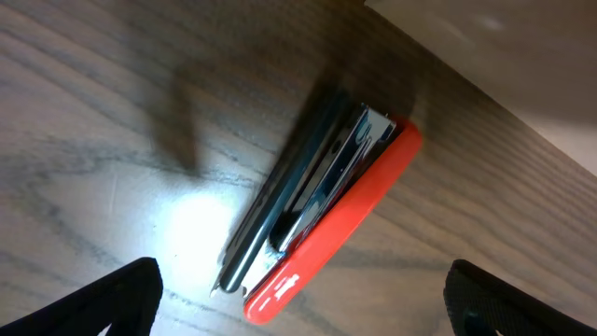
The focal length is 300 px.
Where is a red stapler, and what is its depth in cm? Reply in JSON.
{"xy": [326, 187], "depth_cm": 11.2}
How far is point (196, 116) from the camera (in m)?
0.11
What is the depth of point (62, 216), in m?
0.12
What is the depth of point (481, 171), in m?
0.14
